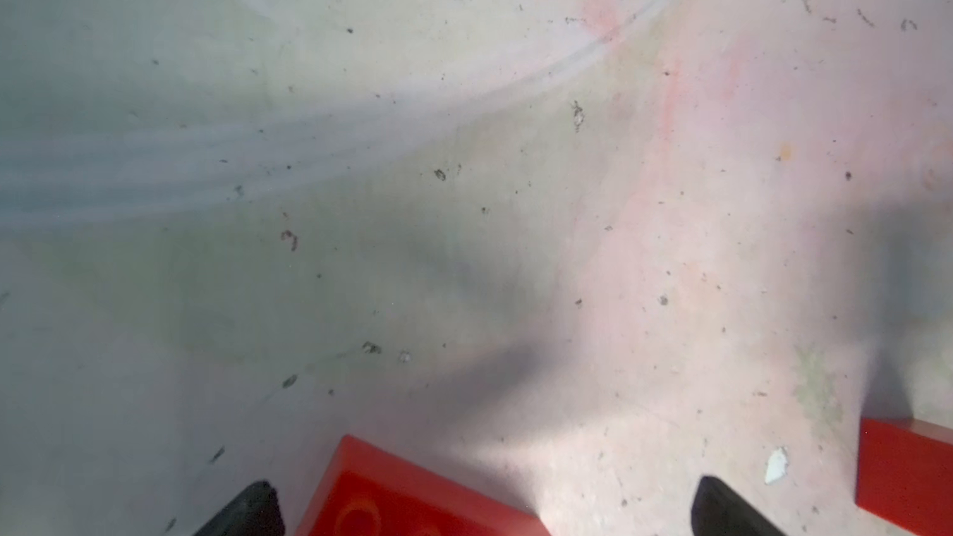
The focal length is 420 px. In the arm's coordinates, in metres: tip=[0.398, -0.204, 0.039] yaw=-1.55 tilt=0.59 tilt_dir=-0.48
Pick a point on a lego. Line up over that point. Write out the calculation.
Lego: at (394, 534)
Where the gripper would land: (457, 439)
Error right in the picture ≈ -0.019 m
Error up in the picture ≈ -0.008 m
Picture right, in the arm's axes = (cos(yaw), sin(yaw)) = (cos(-1.55), sin(-1.55)) = (0.021, -1.000)
Picture up, in the arm's axes = (-sin(yaw), cos(yaw)) = (1.000, 0.021)
Move = error right × picture right + error up × picture up = -0.019 × (0.021, -1.000) + (-0.008) × (1.000, 0.021) = (-0.008, 0.019) m
Target = tip + move = (0.398, -0.204) + (-0.008, 0.019) = (0.390, -0.185) m
Distance to move = √((-0.008)² + 0.019²) = 0.021 m
Already lined up (within 0.02 m)? 0.021 ≥ 0.02, so no
